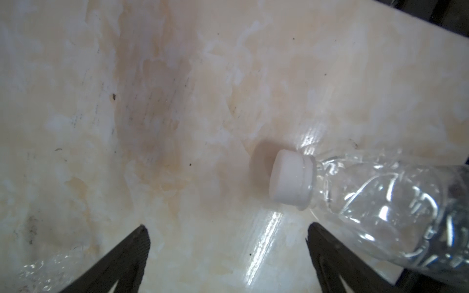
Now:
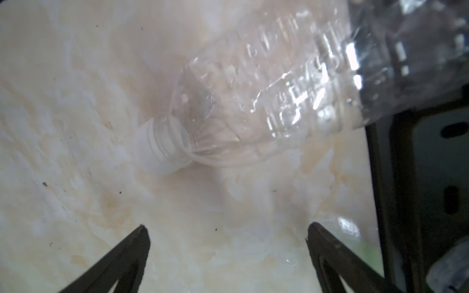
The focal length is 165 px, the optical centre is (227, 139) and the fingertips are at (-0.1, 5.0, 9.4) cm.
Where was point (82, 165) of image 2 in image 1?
[174, 115]
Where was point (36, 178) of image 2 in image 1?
[109, 84]
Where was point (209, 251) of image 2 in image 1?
[227, 266]
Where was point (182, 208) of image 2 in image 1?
[236, 219]
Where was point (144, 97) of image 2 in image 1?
[282, 115]
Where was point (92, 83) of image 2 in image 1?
[249, 68]
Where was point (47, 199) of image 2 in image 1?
[100, 110]
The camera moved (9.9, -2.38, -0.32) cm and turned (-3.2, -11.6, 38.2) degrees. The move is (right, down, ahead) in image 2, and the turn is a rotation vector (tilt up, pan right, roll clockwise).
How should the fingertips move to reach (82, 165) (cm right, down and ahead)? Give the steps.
Same point in image 1: (174, 115)
Lens distortion: small
With the camera's turn undone = (174, 115) rotated by (3.2, 11.6, -38.2) degrees = (201, 133)
Disparity in x = 201 - 82 = 119 px
Pixels from centre = 201 - 227 = -26 px
Depth = (focal length × move right - pixels from centre × move ahead) / disparity = (165 × 9.9 - (-26) × (-0.32)) / 119 = (1633.5 - 8.32) / 119 = 1625.18 / 119 = 13.7 cm
Right of the camera = (x - centre x) × depth / focal length = (82 - 227) × 13.7 / 165 = -12.0 cm
Down from the camera = (y - centre y) × depth / focal length = (165 - 139) × 13.7 / 165 = 2.2 cm
Offset = (right, down, depth) - fingertips = (-12.0, 2.2, 13.7) - (-0.1, 5.0, 9.4) = (-11.9, -2.8, 4.3) cm
Between the fingers? no
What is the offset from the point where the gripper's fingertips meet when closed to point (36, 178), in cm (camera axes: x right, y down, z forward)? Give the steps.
Same point in image 1: (109, 84)
Lens distortion: small
With the camera's turn undone = (109, 84) rotated by (3.2, 11.6, -38.2) degrees = (141, 147)
Disparity in x = 141 - 36 = 105 px
Pixels from centre = 141 - 227 = -86 px
Depth = (focal length × move right - pixels from centre × move ahead) / disparity = (165 × 9.9 - (-86) × (-0.32)) / 105 = (1633.5 - 27.52) / 105 = 1605.98 / 105 = 15.3 cm
Right of the camera = (x - centre x) × depth / focal length = (36 - 227) × 15.3 / 165 = -17.7 cm
Down from the camera = (y - centre y) × depth / focal length = (178 - 139) × 15.3 / 165 = 3.6 cm
Offset = (right, down, depth) - fingertips = (-17.7, 3.6, 15.3) - (-0.1, 5.0, 9.4) = (-17.6, -1.4, 5.9) cm
Between the fingers? no
